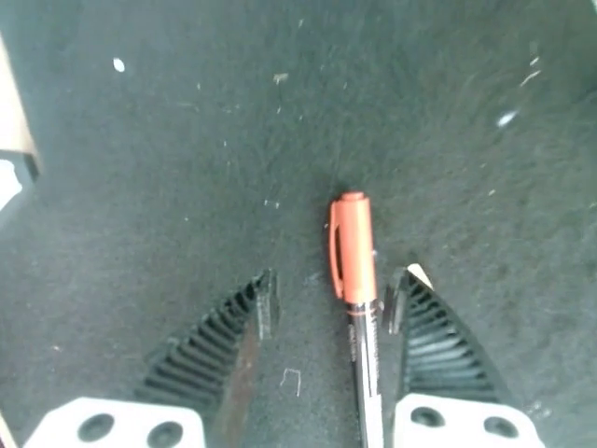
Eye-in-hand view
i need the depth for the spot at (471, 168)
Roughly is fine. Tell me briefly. Depth: 17 centimetres.
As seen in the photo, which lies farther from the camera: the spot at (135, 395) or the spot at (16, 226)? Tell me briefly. Looks like the spot at (16, 226).
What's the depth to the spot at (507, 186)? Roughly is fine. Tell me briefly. Its depth is about 18 centimetres.
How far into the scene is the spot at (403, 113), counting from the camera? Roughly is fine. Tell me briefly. That's 17 centimetres.
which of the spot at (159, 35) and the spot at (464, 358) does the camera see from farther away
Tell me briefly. It's the spot at (159, 35).
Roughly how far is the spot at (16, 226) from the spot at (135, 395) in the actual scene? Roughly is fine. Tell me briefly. About 11 centimetres.
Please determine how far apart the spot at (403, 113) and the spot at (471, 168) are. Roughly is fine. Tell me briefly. roughly 4 centimetres
